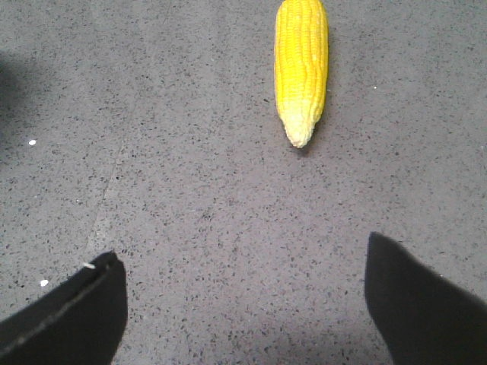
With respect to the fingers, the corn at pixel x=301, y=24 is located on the right.
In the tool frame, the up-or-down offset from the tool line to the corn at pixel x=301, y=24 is 7.8 centimeters up.
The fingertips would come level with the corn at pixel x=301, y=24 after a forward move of 28.1 centimeters.
